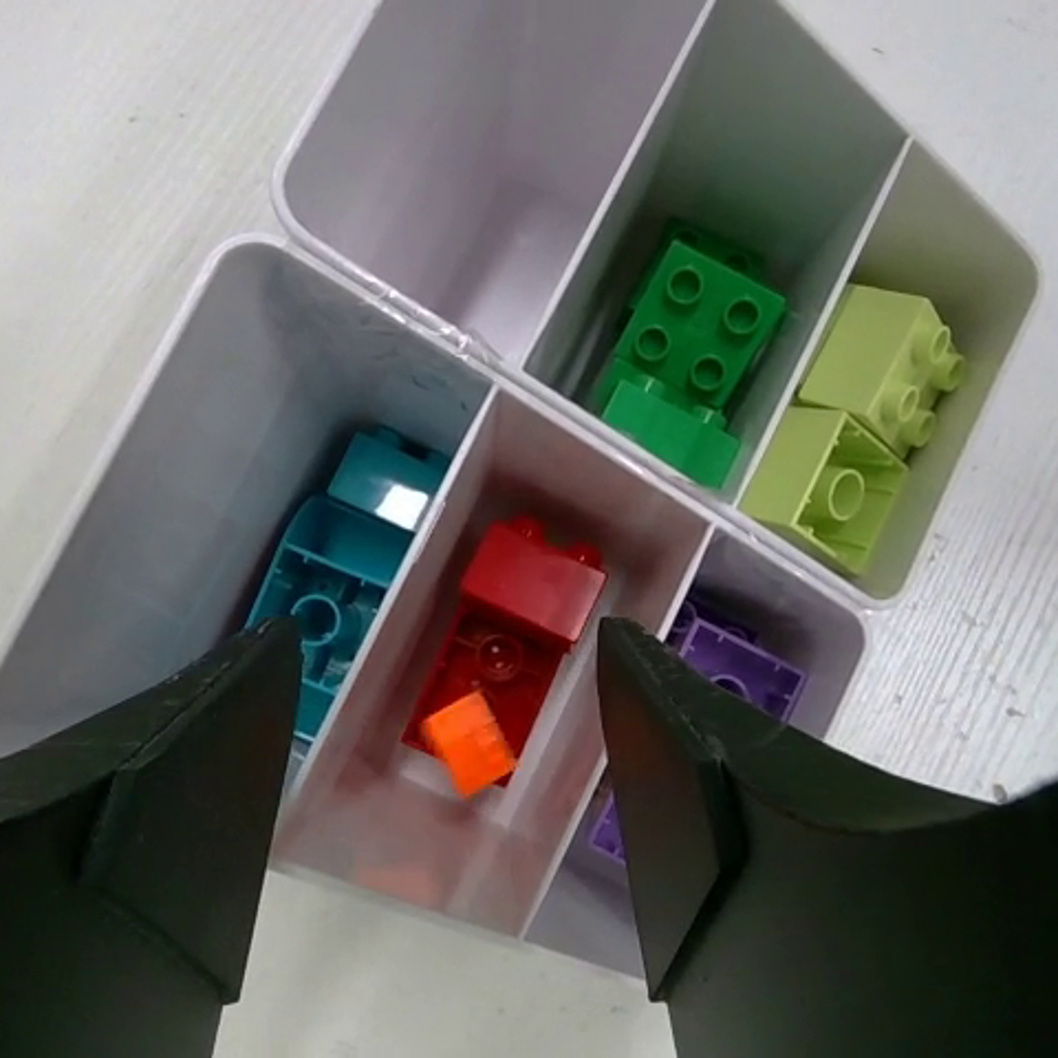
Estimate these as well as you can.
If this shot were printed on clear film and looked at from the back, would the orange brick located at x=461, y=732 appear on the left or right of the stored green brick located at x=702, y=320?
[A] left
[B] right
B

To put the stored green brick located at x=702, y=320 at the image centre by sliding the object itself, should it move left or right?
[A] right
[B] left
B

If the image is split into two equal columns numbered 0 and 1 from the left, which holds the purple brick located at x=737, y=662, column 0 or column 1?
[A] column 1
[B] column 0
A

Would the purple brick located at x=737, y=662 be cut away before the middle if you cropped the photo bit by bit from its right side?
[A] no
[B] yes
B

